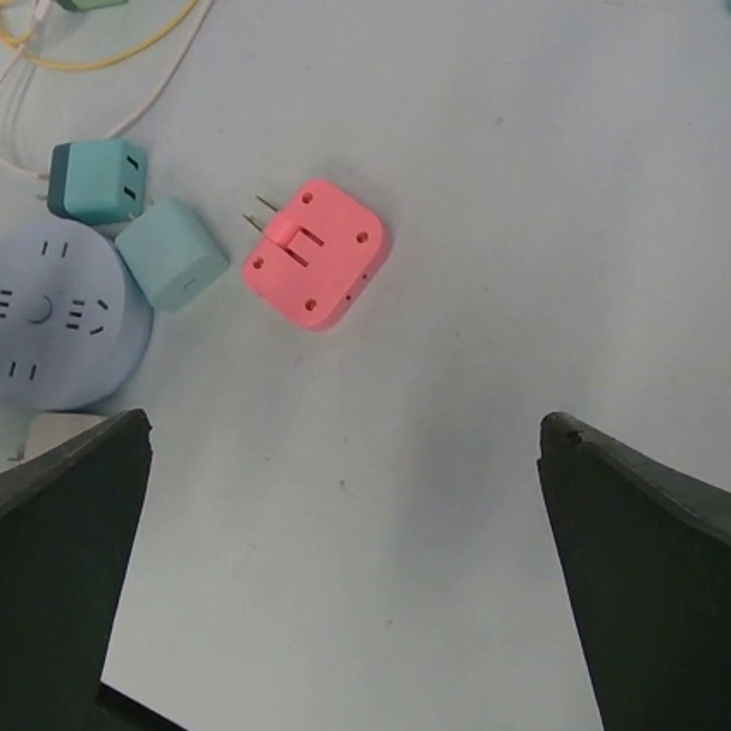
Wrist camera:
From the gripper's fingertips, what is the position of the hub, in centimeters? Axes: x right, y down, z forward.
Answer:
[-14.7, -3.5, 19.3]
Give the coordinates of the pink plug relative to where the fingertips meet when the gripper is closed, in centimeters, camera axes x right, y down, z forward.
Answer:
[-1.4, -6.4, 17.1]
